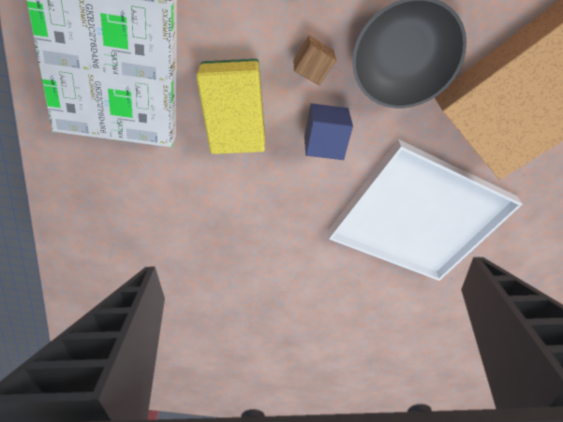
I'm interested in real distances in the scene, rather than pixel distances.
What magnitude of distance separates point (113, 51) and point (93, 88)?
0.143ft

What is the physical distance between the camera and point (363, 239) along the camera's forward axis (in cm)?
56.1

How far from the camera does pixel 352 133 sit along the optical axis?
0.467 metres

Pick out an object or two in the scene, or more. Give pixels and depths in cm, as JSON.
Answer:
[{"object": "box", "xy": [107, 60], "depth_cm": 39.2}, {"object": "cube", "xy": [314, 60], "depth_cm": 38.9}, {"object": "block", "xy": [328, 131], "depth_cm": 42.1}, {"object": "sponge", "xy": [232, 105], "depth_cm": 41.2}, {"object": "tray", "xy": [422, 212], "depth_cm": 53.4}, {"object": "bowl", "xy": [409, 52], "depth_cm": 40.8}]

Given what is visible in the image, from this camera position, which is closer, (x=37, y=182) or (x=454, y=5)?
(x=454, y=5)

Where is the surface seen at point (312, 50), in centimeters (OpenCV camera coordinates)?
(2.7, -14.0, 38.3)

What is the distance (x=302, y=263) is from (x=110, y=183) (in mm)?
262

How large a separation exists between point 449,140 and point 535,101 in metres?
0.090

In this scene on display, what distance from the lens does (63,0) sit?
361 millimetres

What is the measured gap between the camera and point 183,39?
404 mm

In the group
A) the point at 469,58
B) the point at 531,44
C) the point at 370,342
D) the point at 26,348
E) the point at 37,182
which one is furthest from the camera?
the point at 26,348

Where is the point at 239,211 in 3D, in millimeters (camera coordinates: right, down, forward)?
(-51, 1, 536)

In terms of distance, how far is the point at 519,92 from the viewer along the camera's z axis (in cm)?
40.1

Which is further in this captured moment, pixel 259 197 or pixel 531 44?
pixel 259 197

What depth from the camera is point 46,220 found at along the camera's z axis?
0.544 meters

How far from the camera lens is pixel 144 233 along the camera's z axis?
22.00 inches

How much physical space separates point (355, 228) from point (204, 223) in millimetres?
188

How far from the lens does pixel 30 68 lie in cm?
42.2
